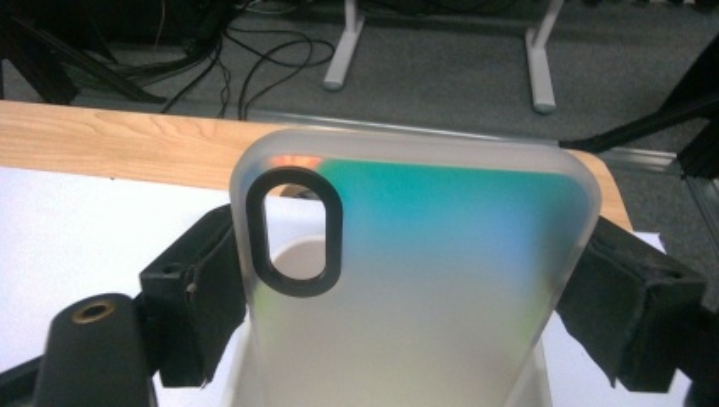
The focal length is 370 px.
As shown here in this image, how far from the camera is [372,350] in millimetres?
86

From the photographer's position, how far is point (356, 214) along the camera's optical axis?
6.9 cm

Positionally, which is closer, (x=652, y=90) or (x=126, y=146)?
(x=126, y=146)

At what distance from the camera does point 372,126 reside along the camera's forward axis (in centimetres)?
124.7

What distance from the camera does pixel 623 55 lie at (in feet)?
4.870

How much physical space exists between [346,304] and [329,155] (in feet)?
0.111

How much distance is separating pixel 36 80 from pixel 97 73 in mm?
206

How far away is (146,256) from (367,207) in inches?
9.13

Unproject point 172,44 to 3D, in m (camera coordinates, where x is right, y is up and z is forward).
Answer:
(-0.739, 0.629, 1.452)

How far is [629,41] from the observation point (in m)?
1.542

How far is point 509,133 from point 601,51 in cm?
68.4

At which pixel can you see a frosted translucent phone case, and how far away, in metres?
(416, 280), 0.076 metres

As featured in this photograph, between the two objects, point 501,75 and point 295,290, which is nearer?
point 295,290

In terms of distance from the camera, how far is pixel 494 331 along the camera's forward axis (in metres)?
0.083

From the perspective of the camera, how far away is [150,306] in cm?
6.3

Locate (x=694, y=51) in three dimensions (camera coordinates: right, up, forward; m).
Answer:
(1.370, 0.617, 1.492)

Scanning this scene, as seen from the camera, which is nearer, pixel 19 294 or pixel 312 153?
pixel 312 153

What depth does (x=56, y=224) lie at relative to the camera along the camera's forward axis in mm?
262
